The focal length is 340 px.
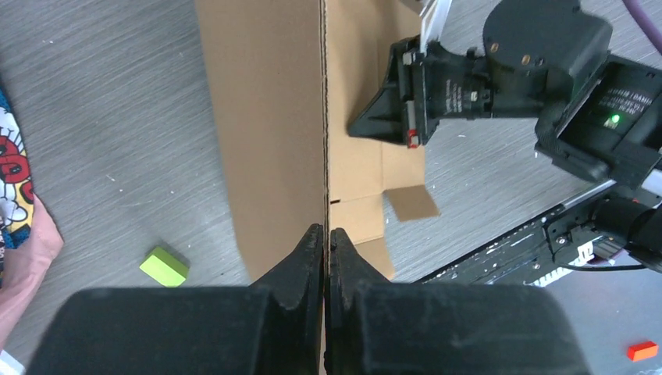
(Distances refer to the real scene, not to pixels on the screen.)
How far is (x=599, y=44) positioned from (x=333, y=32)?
253mm

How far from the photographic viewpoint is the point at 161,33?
0.348 m

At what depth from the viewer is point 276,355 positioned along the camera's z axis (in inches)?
1.75

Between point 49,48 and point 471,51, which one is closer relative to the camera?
point 471,51

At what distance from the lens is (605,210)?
1.647ft

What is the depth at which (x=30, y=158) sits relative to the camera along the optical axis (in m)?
0.361

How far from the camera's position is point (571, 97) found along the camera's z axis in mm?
228

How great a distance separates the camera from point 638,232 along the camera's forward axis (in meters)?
0.449

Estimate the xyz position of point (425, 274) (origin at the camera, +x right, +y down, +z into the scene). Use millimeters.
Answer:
(144, 129, 511)

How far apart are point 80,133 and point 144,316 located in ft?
1.392

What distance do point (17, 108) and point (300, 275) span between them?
421 millimetres

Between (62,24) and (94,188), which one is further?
(94,188)

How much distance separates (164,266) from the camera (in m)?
0.404

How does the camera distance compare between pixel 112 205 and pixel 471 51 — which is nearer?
pixel 471 51

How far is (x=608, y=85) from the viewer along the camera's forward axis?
0.817 ft

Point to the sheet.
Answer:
(265, 118)

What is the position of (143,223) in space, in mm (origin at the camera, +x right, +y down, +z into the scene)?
(-228, 40, 407)

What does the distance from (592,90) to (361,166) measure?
24.2cm
